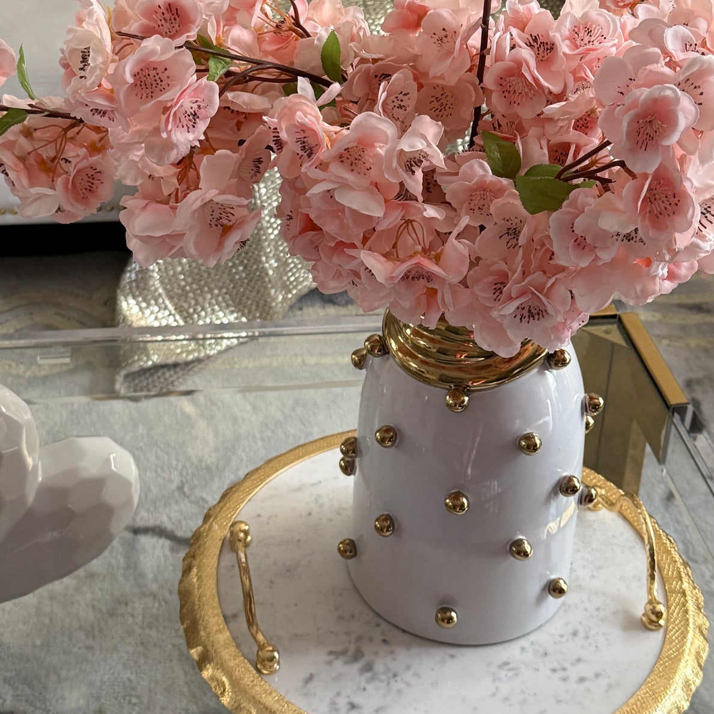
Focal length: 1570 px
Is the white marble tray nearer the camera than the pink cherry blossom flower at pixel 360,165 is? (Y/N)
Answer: N
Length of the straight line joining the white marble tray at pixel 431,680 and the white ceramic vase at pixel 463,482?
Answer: 14.9 centimeters
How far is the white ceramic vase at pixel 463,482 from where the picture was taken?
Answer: 99.4 centimeters
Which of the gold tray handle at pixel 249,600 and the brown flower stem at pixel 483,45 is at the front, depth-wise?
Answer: the brown flower stem
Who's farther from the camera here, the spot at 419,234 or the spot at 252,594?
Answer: the spot at 252,594
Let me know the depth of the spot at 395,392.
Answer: 100.5 centimeters
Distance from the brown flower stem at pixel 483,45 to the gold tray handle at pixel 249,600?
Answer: 45.3 centimeters
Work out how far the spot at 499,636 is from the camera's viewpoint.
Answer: 106.4 centimeters
